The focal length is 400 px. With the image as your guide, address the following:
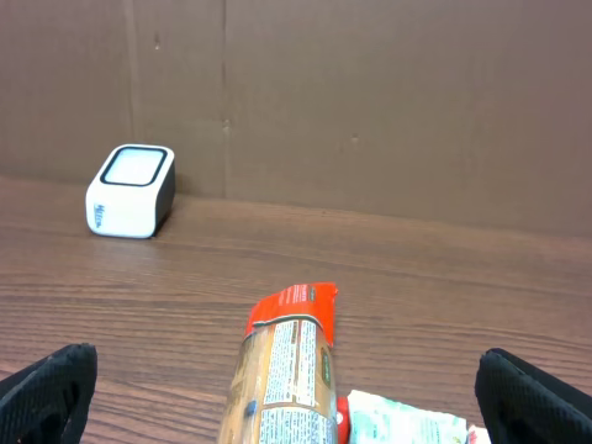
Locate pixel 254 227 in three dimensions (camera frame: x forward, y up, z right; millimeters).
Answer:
(561, -8, -58)

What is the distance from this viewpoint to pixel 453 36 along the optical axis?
1.674ft

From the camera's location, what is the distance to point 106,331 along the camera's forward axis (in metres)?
0.356

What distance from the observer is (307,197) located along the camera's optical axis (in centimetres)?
62.9

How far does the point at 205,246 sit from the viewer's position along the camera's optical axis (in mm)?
505

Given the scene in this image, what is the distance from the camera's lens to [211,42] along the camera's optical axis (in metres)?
0.548

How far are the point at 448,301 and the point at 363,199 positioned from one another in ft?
0.754

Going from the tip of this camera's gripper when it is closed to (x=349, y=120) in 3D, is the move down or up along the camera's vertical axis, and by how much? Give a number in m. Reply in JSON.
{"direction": "up", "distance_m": 0.179}

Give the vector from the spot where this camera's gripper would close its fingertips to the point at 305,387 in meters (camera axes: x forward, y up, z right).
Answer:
(0.132, -0.060, 0.007)

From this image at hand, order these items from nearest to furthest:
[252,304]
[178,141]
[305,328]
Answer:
1. [305,328]
2. [252,304]
3. [178,141]

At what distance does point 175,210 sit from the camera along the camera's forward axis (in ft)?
1.948

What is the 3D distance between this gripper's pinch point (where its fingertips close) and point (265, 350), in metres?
0.178

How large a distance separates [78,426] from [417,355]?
12.61 inches

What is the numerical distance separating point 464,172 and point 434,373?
1.116 ft

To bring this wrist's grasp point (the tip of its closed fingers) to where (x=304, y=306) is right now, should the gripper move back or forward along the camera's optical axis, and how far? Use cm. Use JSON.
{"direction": "forward", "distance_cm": 22.3}

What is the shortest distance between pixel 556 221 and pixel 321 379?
52.6cm

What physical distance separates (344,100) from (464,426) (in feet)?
1.398

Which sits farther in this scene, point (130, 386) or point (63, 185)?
point (63, 185)

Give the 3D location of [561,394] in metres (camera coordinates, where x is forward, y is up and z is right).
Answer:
(0.070, -0.030, 0.046)

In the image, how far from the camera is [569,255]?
0.548 m

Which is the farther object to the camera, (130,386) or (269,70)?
(269,70)

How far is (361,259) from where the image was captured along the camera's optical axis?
0.500m

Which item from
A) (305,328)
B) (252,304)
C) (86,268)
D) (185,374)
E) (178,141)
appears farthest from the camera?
(178,141)

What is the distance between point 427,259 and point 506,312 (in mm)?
114

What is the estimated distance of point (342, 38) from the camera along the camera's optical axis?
0.527 meters

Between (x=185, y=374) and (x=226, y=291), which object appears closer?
(x=185, y=374)

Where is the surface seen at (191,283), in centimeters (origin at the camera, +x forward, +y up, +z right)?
(43.2, -6.6, -11.3)
